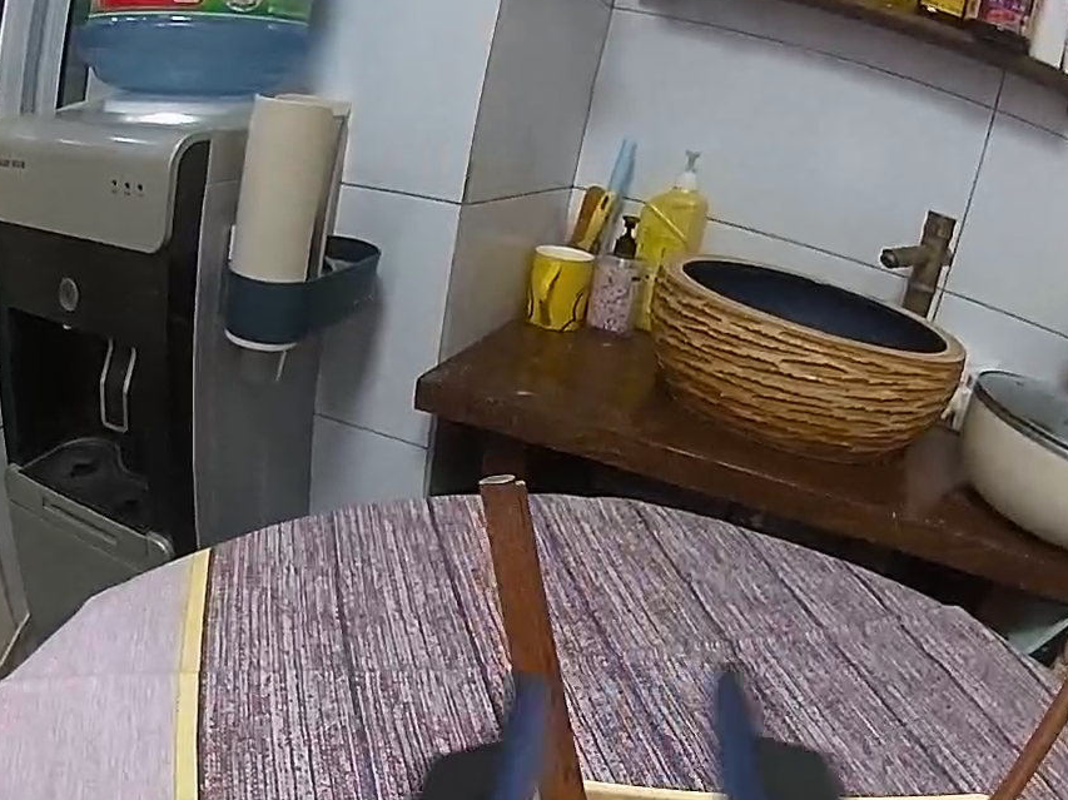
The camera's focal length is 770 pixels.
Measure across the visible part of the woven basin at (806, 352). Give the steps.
Actual size ≈ 35.2 cm
Opposite edges: (648, 315), (942, 413)
Size in pixels = √((942 − 648)² + (413 − 315)²) = 310 px
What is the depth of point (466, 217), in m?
0.81
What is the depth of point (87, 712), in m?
0.31
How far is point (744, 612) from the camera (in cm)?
54.1
